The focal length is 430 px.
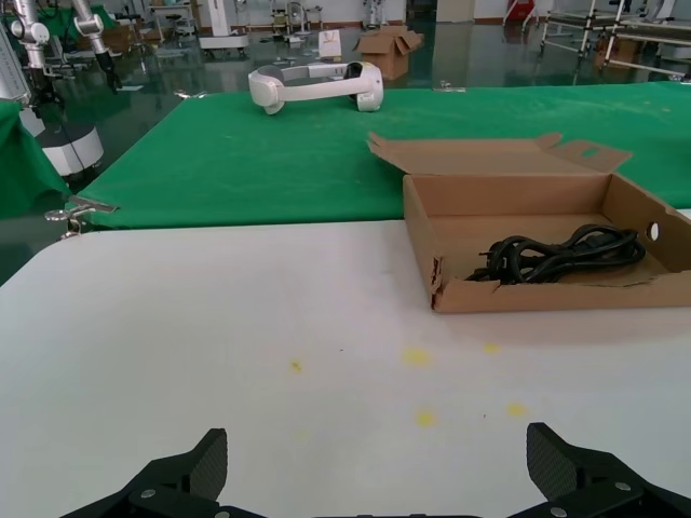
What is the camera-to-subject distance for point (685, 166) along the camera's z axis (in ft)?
2.138

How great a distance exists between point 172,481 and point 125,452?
0.719 feet

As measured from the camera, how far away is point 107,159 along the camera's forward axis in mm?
2672

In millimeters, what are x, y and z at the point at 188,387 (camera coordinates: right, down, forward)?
(-123, 105, 337)

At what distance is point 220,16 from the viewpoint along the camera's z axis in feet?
16.372

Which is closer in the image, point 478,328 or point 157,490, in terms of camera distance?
point 157,490

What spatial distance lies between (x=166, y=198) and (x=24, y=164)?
1.055 m

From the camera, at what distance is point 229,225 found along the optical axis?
0.572 metres

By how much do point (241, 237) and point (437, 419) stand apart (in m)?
0.326

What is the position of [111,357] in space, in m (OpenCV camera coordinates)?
(-0.202, 0.088, 0.367)

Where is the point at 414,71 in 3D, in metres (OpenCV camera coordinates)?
(0.687, -1.780, 4.055)

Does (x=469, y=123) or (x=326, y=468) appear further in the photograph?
(x=469, y=123)

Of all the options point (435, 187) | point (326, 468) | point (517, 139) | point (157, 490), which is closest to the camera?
point (157, 490)

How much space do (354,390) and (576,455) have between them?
0.726ft

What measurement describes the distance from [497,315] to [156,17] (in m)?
6.287

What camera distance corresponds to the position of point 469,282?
36.1cm

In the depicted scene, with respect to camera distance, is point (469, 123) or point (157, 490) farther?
point (469, 123)

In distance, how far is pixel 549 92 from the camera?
99.8 centimetres

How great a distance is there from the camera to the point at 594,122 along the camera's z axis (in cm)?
83.0

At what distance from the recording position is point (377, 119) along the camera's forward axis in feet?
2.902

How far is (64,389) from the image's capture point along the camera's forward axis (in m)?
0.339

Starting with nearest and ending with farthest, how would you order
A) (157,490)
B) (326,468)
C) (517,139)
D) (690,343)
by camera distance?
(157,490) < (326,468) < (690,343) < (517,139)

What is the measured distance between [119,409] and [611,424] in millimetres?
362
